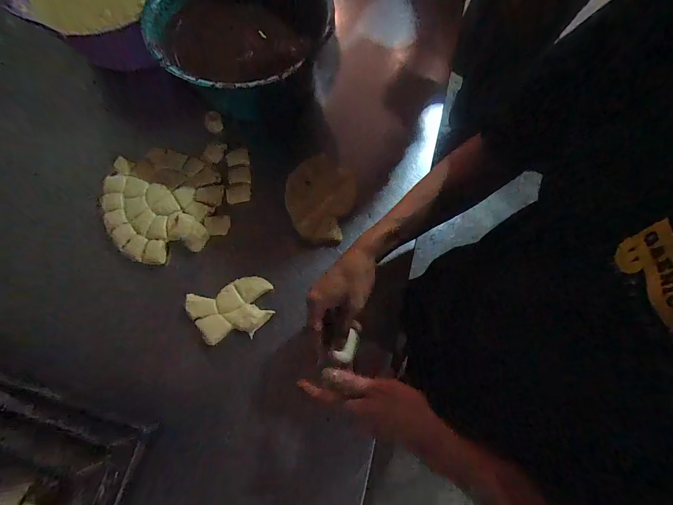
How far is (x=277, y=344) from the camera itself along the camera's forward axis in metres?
0.495

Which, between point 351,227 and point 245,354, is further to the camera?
point 351,227

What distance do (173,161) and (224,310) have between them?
0.891 feet

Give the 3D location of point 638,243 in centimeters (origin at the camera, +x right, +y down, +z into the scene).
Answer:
(18.3, -0.6, 18.8)

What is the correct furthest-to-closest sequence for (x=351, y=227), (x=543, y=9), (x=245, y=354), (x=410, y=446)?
(x=543, y=9) > (x=351, y=227) > (x=245, y=354) > (x=410, y=446)

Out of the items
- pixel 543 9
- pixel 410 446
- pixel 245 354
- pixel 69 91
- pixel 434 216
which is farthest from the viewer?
pixel 543 9

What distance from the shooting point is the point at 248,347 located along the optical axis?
48.6 cm

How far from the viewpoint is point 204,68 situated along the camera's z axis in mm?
576

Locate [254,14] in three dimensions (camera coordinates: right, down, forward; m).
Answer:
(-0.149, -0.432, 0.577)

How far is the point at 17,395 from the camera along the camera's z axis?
0.395 metres

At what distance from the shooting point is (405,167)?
57.7cm

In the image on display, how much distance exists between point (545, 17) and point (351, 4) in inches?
18.59

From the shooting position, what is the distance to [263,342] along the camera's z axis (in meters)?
0.490

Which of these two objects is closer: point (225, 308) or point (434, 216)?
point (434, 216)

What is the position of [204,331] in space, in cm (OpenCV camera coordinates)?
(-19.5, 11.8, 47.9)

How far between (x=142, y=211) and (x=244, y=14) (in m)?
0.396

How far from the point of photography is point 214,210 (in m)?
0.535

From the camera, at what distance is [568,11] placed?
74.0 cm

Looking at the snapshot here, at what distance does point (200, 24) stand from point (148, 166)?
250 mm

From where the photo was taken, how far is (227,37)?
1.776 ft

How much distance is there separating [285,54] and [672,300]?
2.061 ft

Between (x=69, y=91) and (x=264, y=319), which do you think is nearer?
(x=264, y=319)

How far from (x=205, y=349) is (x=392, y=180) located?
410 mm
